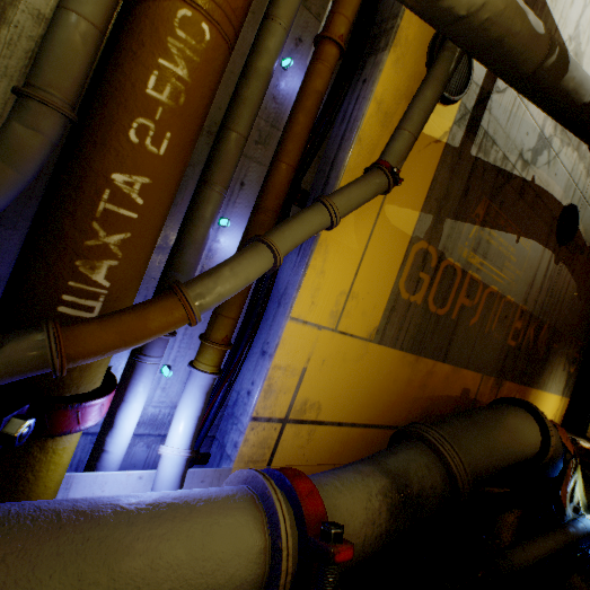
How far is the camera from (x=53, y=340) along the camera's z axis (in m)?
1.97

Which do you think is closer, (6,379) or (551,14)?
(6,379)

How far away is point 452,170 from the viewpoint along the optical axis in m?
4.49

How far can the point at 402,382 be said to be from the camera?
16.2 feet

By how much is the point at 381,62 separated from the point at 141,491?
15.0 ft

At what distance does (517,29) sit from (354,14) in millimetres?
1463

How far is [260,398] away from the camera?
368 cm

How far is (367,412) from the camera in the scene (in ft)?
15.3

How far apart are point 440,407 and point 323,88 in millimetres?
4837

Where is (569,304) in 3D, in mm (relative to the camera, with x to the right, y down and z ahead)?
(6141, 190, 7725)

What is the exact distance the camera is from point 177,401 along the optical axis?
3712 millimetres

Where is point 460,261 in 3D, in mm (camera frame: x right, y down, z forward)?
(2404, -498, 5046)

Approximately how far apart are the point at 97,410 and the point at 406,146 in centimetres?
341

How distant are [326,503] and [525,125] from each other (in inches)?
229

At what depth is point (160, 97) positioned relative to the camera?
2.32m

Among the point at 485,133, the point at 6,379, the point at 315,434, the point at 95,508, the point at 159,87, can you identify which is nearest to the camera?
the point at 6,379

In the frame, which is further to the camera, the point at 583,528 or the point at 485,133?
the point at 583,528

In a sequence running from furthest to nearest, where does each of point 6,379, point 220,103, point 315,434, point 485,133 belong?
point 485,133, point 315,434, point 220,103, point 6,379

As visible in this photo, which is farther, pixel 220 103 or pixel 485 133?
pixel 485 133

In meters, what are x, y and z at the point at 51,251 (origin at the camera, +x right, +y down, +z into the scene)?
(-1.49, -0.28, 2.31)

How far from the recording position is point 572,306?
7865mm

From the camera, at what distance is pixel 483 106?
178 inches

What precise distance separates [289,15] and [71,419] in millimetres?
3481
